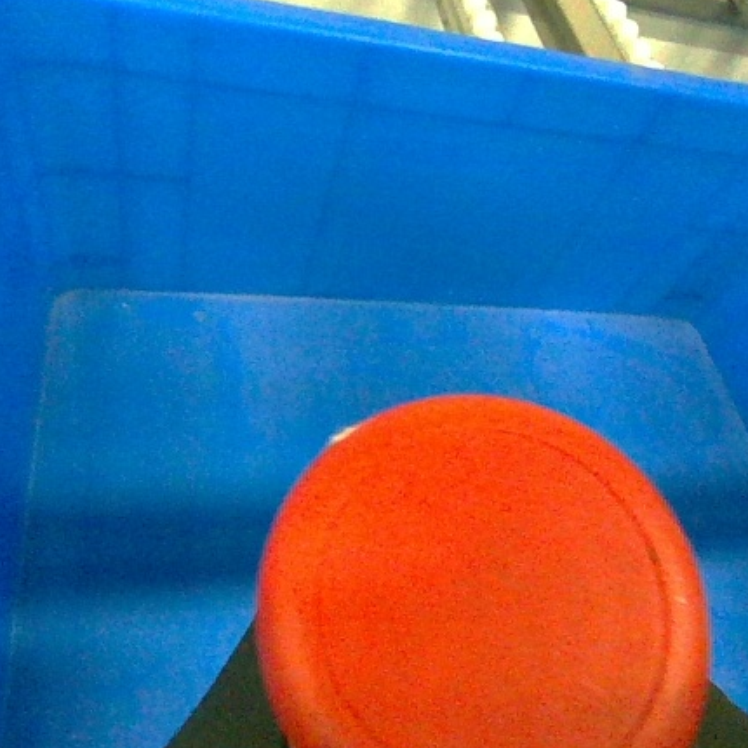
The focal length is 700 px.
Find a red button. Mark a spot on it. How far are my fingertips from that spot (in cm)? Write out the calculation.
Where the fingertips would meet: pixel (424, 546), depth: about 10.0 cm
Red button: pixel (482, 595), depth: about 6.2 cm
Forward = object depth - fingertip depth = 6.2 - 10.0 = -3.8 cm
Right of the fingertips: about 0.2 cm
Down from the fingertips: about -0.4 cm
Distance = sqrt(forward^2 + right^2 + down^2) = sqrt((-3.8)^2 + 0.2^2 + (-0.4)^2) = 3.8 cm
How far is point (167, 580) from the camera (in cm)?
29.7
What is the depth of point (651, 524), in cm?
6.5
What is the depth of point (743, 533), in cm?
39.2
